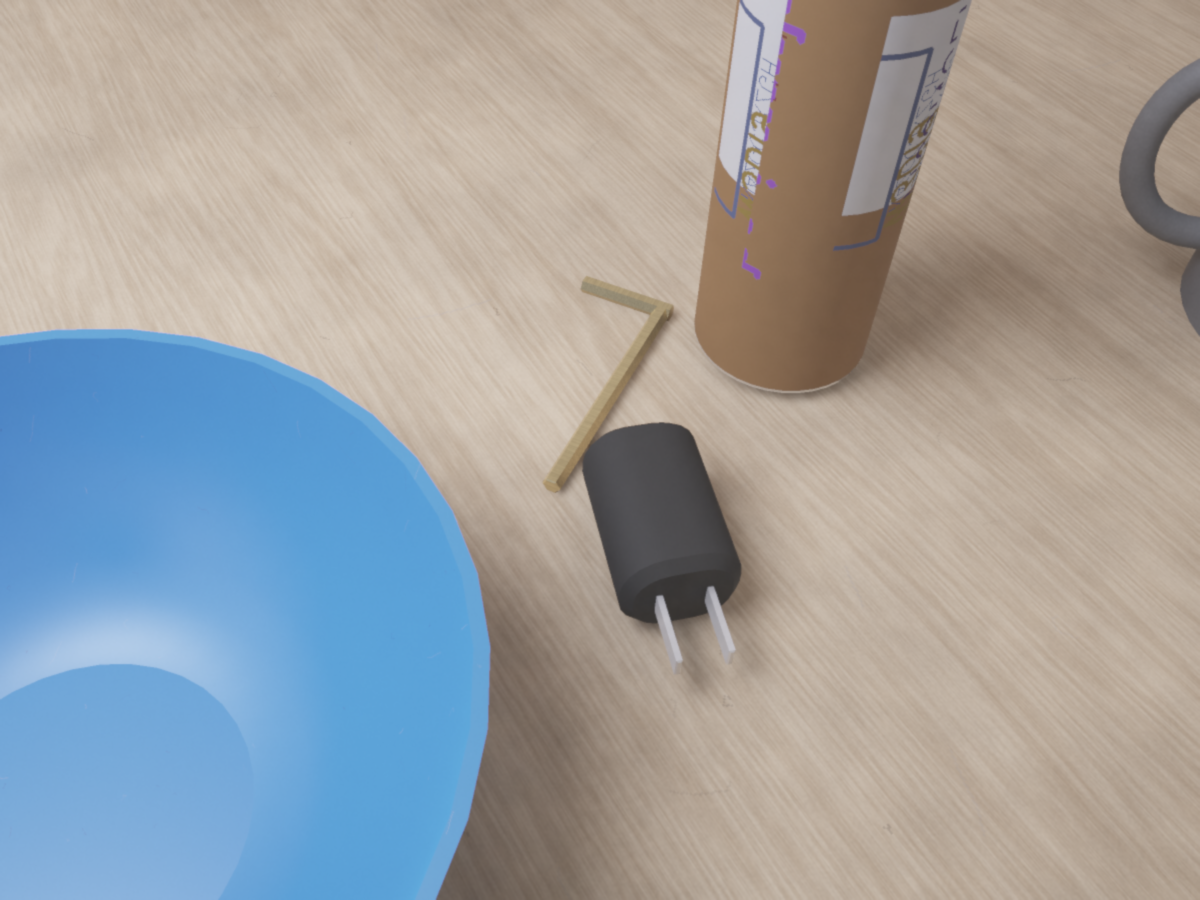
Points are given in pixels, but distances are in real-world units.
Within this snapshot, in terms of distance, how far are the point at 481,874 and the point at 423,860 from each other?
51 millimetres

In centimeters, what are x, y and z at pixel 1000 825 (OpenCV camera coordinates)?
(8.9, 8.4, 24.1)

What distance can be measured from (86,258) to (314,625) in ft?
0.586

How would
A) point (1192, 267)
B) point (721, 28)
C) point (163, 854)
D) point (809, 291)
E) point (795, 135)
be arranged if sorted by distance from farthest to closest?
point (721, 28) → point (1192, 267) → point (809, 291) → point (795, 135) → point (163, 854)

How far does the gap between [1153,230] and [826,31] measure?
168 mm

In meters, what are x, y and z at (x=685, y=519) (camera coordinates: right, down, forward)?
(0.021, 0.017, 0.259)

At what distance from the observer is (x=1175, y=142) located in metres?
0.415

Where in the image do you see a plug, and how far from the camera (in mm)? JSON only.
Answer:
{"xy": [662, 529], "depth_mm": 257}

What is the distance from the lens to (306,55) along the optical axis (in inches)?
17.15

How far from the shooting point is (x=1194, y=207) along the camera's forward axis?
1.276 ft

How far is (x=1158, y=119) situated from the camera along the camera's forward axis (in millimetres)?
316

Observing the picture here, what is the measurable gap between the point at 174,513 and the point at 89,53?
0.265 meters

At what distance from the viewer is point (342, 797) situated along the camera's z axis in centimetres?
22.7

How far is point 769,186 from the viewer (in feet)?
0.879

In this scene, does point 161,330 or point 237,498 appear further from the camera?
point 161,330

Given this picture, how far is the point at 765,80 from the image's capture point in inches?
9.85

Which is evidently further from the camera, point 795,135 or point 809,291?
point 809,291

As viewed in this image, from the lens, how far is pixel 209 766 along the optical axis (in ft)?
0.787
